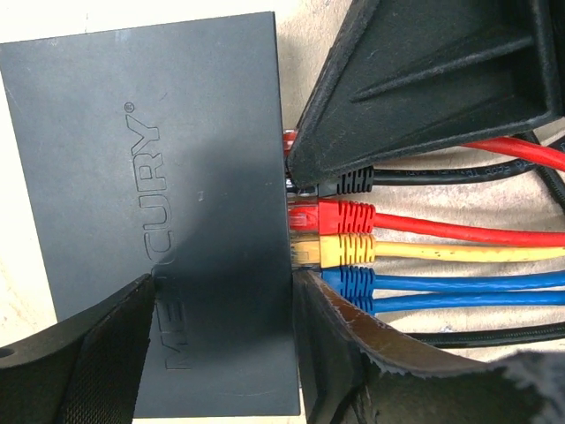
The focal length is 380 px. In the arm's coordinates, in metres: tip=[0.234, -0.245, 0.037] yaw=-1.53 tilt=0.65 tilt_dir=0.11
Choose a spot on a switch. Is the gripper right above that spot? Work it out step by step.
Switch: at (132, 177)
Going straight down, the gripper lands at: (227, 277)
Gap right in the picture ≈ -0.034 m
Gap up in the picture ≈ 0.039 m
Picture right, in the arm's axes = (cos(yaw), sin(yaw)) = (cos(-1.53), sin(-1.53)) = (0.041, -0.999)
Picture up, in the arm's axes = (-sin(yaw), cos(yaw)) = (0.999, 0.041)
Move = gap right * picture right + gap up * picture up = -0.034 * (0.041, -0.999) + 0.039 * (0.999, 0.041) = (0.038, 0.036) m
New position = tip + move = (0.234, -0.245) + (0.038, 0.036) = (0.272, -0.209) m
Distance to move = sqrt(0.038^2 + 0.036^2) = 0.052 m
Lined up (within 0.02 m)? 0.052 >= 0.02, so no
